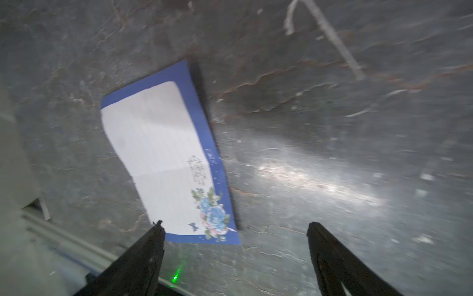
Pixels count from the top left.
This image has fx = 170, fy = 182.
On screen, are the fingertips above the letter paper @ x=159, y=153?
no
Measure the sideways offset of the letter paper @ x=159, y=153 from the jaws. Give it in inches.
3.2 inches left
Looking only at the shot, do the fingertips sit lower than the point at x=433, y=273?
no
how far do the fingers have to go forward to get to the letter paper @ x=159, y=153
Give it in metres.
0.087 metres
